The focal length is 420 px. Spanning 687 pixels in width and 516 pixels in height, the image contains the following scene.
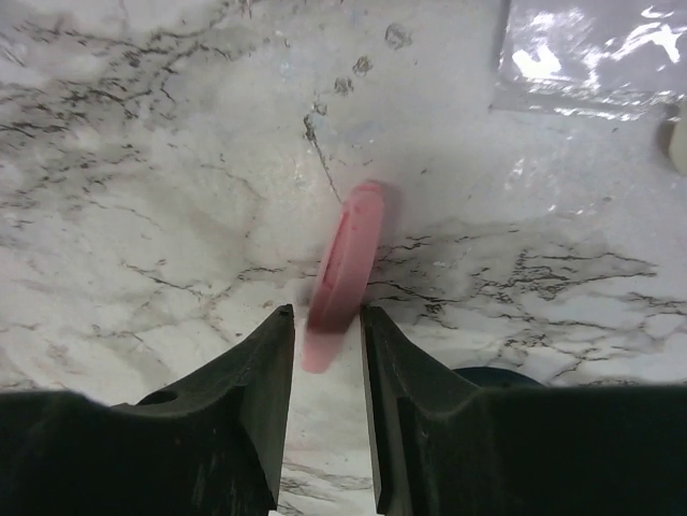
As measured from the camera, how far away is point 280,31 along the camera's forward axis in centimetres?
11.2

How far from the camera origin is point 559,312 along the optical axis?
0.138m

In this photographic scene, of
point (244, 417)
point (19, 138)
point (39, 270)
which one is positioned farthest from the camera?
point (39, 270)

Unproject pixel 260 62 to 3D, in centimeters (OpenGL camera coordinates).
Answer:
(-2.4, 5.6, -11.7)

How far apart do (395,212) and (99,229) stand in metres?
0.114

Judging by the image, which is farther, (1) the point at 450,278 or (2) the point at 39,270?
(2) the point at 39,270

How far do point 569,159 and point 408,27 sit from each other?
0.055m

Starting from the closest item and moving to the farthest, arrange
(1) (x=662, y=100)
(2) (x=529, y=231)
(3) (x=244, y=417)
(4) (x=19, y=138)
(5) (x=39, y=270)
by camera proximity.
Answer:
1. (3) (x=244, y=417)
2. (1) (x=662, y=100)
3. (2) (x=529, y=231)
4. (4) (x=19, y=138)
5. (5) (x=39, y=270)

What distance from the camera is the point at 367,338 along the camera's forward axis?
0.418ft

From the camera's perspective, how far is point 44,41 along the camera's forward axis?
0.127 m

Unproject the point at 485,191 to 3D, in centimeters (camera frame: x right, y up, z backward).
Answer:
(4.1, 2.0, -12.3)

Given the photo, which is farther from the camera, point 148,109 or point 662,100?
point 148,109

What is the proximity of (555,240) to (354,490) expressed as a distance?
0.535 feet

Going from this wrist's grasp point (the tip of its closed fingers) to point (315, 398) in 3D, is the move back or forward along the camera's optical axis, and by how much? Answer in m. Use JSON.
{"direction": "forward", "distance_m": 0.035}

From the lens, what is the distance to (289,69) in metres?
0.117

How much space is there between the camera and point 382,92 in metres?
0.115

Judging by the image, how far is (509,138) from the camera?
0.114 metres

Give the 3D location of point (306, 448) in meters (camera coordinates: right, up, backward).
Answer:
(-0.020, -0.091, -0.204)

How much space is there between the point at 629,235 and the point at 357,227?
0.259ft

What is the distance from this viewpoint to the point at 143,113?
13.2 centimetres

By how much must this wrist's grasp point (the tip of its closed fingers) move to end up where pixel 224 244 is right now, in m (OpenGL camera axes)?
(-0.038, 0.025, -0.003)

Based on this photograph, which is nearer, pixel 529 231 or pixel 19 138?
pixel 529 231

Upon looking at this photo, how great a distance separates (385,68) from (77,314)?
0.559ft

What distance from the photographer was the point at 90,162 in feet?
0.479

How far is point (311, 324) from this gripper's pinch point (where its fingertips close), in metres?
0.008

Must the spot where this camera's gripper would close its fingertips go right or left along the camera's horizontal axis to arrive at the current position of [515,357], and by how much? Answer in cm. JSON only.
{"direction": "right", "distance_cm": 6.7}

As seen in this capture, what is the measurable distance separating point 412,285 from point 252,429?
77 millimetres
